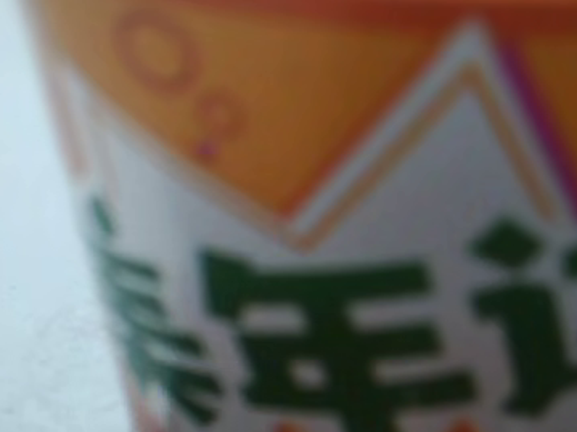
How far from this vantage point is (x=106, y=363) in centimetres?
23.9

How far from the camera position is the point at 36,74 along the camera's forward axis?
369 millimetres

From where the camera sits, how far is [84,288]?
264 millimetres

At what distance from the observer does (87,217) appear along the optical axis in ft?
0.945

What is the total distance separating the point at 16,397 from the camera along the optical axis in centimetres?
23.2

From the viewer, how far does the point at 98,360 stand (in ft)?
0.787

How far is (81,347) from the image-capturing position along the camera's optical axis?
24.4cm

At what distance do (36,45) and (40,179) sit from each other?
0.104m

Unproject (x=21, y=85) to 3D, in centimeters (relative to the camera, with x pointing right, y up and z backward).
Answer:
(-11.6, 5.7, -36.3)

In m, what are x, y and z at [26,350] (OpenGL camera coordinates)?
(-0.076, -0.040, -0.245)

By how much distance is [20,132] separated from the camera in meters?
0.334

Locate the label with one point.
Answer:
(425, 312)
